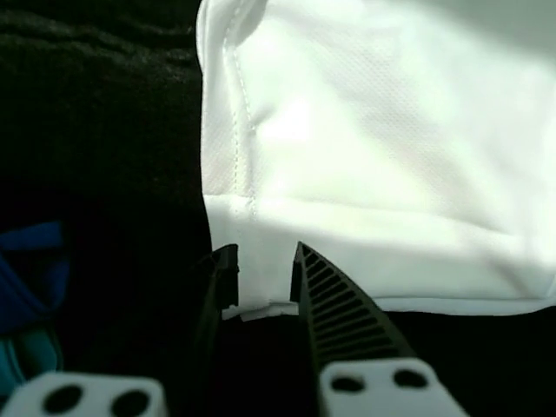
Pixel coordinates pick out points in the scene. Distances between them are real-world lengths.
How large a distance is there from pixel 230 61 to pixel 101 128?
5.7cm

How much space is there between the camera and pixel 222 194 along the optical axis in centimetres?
14.9

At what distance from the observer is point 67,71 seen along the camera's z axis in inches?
5.91

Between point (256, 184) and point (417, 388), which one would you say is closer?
point (417, 388)

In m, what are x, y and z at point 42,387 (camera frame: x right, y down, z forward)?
(-0.040, 0.033, 0.070)

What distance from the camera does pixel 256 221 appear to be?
0.153m

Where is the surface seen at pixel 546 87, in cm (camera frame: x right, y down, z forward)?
(10.8, -4.5, 15.4)

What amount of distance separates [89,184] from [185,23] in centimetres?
7.3

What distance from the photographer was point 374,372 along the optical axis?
77mm

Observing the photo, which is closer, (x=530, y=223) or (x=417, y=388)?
(x=417, y=388)

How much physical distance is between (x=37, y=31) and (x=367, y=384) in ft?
0.522

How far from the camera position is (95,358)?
0.266 feet

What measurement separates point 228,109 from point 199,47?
25 mm

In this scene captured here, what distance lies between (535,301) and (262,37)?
15.3 cm

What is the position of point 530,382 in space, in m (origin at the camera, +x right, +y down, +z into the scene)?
(0.118, 0.081, 0.177)

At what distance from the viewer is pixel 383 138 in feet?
0.501

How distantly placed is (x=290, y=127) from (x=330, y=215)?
0.123 ft

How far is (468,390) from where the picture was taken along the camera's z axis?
0.177 meters

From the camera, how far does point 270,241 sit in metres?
0.154

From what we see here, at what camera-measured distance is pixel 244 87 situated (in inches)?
5.76

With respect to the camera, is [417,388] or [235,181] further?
[235,181]
